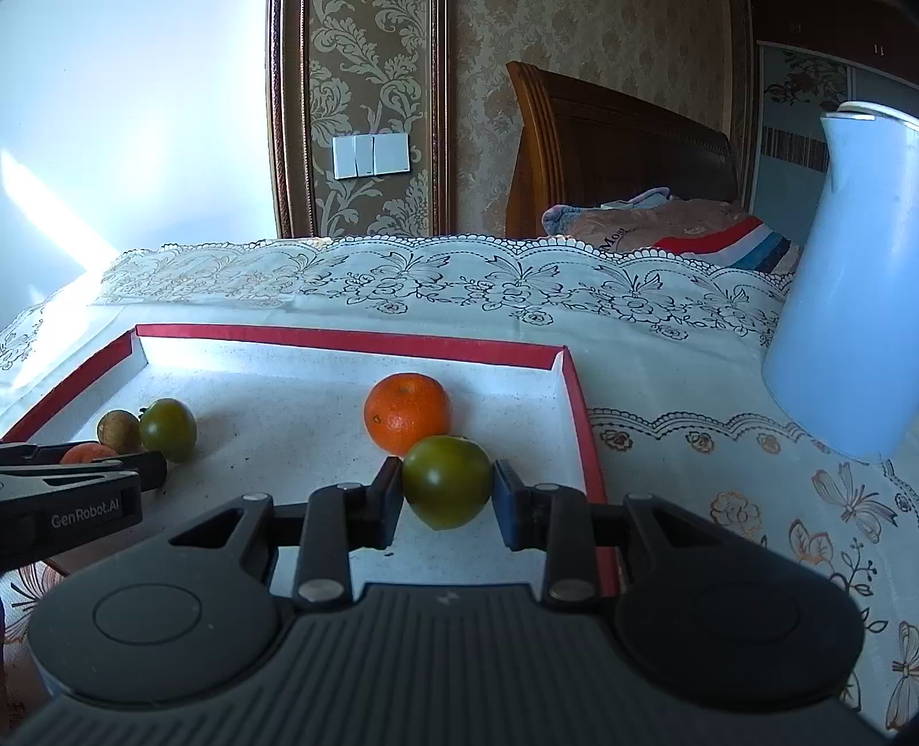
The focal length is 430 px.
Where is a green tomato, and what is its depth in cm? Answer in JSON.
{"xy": [445, 472], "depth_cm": 12.9}
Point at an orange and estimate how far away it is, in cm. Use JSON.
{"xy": [406, 407], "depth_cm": 20.0}
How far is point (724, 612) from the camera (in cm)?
4.4
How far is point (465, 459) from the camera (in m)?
0.131
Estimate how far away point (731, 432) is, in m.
0.219
